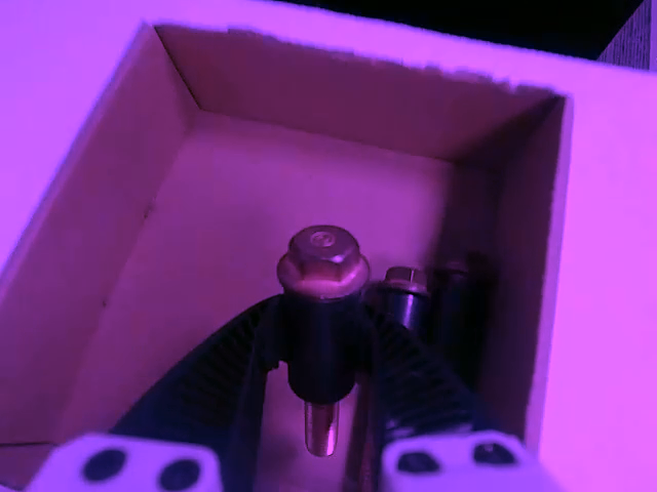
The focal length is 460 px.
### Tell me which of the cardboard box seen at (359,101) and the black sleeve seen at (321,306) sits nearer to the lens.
the black sleeve

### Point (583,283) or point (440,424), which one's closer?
point (440,424)

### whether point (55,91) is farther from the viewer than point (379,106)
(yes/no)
yes

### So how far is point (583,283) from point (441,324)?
roughly 0.067 m

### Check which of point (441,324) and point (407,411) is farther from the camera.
point (441,324)

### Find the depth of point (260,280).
roughly 0.190 m

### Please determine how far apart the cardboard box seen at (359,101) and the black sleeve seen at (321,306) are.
roughly 0.106 m

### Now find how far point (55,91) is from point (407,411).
roughly 0.247 m

